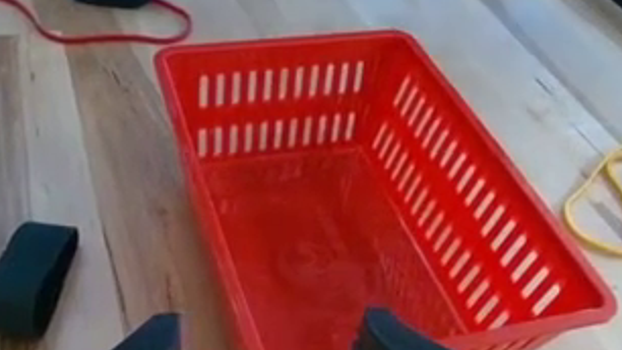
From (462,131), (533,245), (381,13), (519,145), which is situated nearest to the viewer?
(533,245)

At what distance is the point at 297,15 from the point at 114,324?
24.1 centimetres

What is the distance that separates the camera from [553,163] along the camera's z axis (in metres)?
0.346

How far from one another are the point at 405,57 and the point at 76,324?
175 mm

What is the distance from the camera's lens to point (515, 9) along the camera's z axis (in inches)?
17.98

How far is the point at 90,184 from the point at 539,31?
11.72 inches

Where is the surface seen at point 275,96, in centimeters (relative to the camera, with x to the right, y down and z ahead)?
(-1.7, -3.3, 29.1)

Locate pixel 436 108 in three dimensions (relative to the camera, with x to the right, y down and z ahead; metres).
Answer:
(0.049, -0.026, 0.279)

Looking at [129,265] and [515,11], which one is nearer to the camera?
[129,265]

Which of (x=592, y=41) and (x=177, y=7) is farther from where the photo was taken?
(x=592, y=41)

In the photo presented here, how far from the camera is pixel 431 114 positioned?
28.1 centimetres

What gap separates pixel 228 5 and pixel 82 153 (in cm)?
15.6

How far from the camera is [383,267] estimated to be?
0.895 feet

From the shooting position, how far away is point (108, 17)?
377mm

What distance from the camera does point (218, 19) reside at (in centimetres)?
39.3

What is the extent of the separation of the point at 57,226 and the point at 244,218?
0.077m

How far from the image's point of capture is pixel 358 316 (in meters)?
0.253

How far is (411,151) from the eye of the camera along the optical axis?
0.292 m

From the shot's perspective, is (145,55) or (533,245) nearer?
(533,245)

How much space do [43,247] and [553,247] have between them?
17.6 cm

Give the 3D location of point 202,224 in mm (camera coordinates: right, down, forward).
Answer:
(-37, 17, 218)

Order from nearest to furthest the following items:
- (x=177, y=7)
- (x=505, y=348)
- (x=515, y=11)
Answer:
(x=505, y=348)
(x=177, y=7)
(x=515, y=11)

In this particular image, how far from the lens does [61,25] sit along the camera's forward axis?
364 mm
